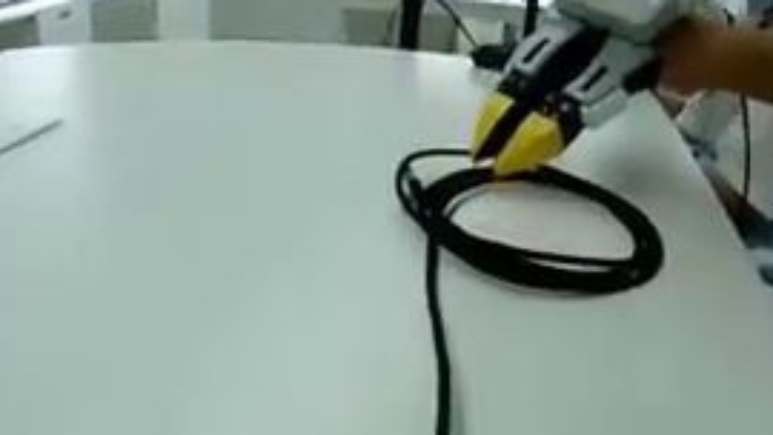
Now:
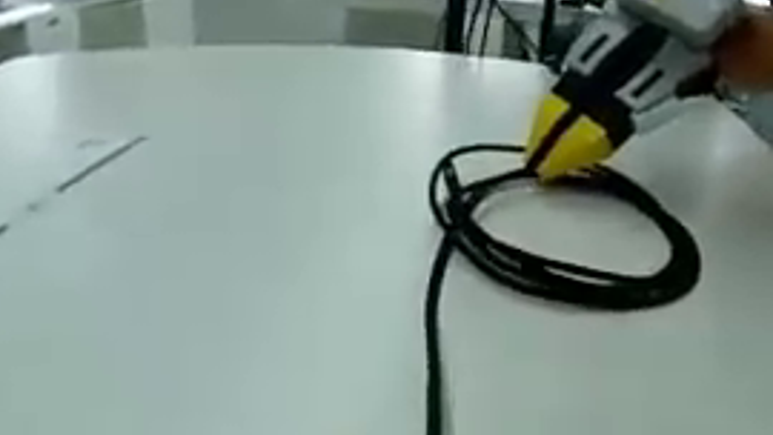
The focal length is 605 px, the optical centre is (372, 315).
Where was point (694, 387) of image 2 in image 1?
[399, 321]
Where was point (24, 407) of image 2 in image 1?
out of view
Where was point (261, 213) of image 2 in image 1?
[116, 180]
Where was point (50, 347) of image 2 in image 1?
out of view
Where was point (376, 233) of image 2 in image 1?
[194, 194]
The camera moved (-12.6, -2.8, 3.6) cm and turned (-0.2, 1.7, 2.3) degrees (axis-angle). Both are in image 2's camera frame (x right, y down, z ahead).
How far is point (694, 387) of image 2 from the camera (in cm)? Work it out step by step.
Same point in image 1: (399, 321)
Lens distortion: too large to triangulate
Estimated depth ≈ 21.8 cm
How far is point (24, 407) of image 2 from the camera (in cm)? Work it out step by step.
Same point in image 1: out of view, so can't triangulate
Estimated depth ≈ 19.9 cm
